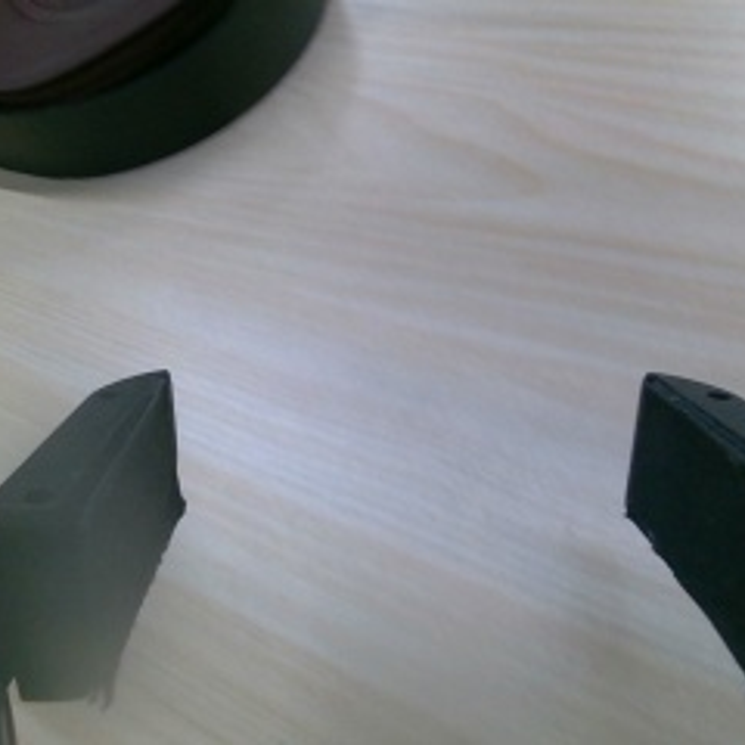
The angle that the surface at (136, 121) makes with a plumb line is 2 degrees.
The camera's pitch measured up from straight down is 27 degrees.
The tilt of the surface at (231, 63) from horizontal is 88 degrees.
